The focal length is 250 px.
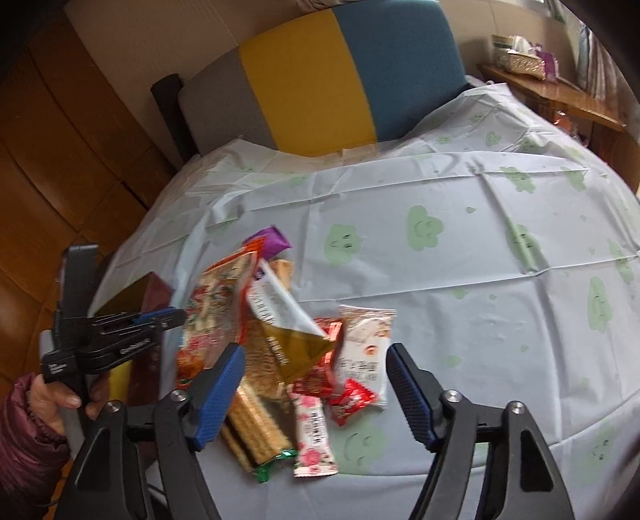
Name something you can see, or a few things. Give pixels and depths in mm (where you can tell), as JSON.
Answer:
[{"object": "woven tissue box", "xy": [520, 55]}, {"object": "pale tablecloth", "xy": [500, 288], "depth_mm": 188}, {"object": "small snacks", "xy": [316, 419], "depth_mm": 175}]

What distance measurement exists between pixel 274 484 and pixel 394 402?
0.427 ft

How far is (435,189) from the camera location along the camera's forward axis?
11.13 inches

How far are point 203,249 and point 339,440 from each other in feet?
1.162

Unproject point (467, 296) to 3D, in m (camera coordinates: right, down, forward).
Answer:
(0.145, 0.016, 0.200)

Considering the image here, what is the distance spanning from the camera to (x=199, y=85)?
69.1 cm

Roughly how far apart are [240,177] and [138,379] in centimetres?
52.2

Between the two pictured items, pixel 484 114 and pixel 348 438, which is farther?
pixel 484 114

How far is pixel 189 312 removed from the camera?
275 mm

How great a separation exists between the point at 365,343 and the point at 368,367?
2.1 cm

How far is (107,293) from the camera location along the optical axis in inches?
21.07

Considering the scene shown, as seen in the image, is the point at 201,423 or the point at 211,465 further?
the point at 211,465

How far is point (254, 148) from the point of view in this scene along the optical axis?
77.8 cm

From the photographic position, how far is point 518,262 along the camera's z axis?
19.1cm

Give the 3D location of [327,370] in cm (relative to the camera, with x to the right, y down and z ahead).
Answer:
(1.1, 7.7, 19.7)

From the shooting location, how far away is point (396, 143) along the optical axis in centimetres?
70.3

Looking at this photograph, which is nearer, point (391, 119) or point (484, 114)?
point (484, 114)

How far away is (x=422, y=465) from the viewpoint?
0.135 metres
